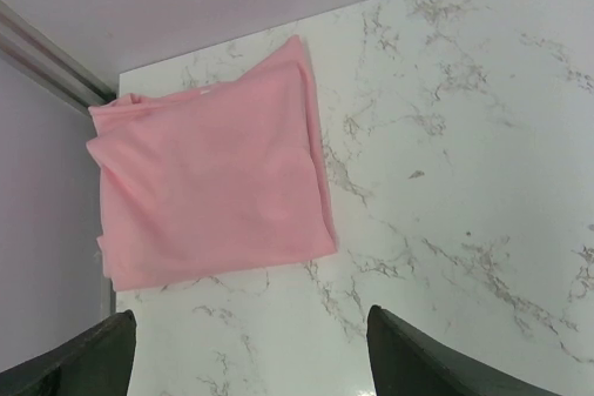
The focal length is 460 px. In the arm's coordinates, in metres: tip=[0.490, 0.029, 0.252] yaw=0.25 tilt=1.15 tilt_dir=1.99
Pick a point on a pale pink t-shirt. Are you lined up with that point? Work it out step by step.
Pale pink t-shirt: at (214, 174)
Going straight down, the gripper lands at: (360, 351)
Gap right in the picture ≈ -0.111 m
Gap up in the picture ≈ 0.154 m
Picture right, in the arm's axes = (cos(yaw), sin(yaw)) = (cos(0.25), sin(0.25)) = (0.969, 0.247)
Picture up, in the arm's axes = (-sin(yaw), cos(yaw)) = (-0.247, 0.969)
Move = gap right × picture right + gap up × picture up = -0.111 × (0.969, 0.247) + 0.154 × (-0.247, 0.969) = (-0.146, 0.122) m
Target = tip + move = (0.490, 0.029) + (-0.146, 0.122) = (0.344, 0.151) m
Length of the move = √((-0.146)² + 0.122²) = 0.190 m
Lined up (within 0.02 m)? 0.190 ≥ 0.02, so no
